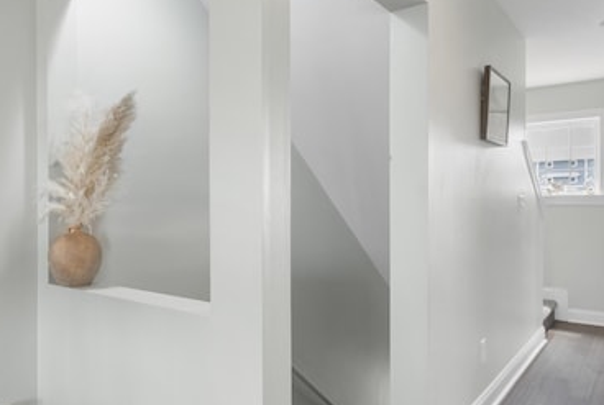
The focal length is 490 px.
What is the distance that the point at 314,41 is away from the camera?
8.46ft

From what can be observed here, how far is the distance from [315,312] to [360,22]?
195cm

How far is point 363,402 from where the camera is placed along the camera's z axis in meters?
3.64

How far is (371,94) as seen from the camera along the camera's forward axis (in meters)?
2.57

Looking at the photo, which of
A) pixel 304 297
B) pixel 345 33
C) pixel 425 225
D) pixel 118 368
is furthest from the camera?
pixel 304 297

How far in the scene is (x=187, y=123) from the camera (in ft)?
8.40

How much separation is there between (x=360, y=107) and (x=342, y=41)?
35 centimetres

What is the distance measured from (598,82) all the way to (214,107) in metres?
4.99

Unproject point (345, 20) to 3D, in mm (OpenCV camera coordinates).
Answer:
(209, -902, 2463)

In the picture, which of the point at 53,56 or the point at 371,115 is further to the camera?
the point at 371,115

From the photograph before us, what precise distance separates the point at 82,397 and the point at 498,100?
103 inches

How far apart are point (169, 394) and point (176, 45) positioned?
1740 millimetres

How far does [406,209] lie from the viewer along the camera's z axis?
2125mm

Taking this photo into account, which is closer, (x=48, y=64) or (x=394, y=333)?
(x=48, y=64)

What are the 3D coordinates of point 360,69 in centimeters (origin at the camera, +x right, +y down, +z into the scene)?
(29, -68, 254)

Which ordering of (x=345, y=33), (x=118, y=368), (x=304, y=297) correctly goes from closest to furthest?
(x=118, y=368)
(x=345, y=33)
(x=304, y=297)

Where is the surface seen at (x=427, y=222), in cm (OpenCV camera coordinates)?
(52, 8, 208)

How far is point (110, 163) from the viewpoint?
1.70 metres

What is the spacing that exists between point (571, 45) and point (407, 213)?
109 inches

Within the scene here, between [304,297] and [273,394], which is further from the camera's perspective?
[304,297]

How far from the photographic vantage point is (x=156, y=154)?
2.39m

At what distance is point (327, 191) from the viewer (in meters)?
3.15

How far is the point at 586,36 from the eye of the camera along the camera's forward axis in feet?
12.4
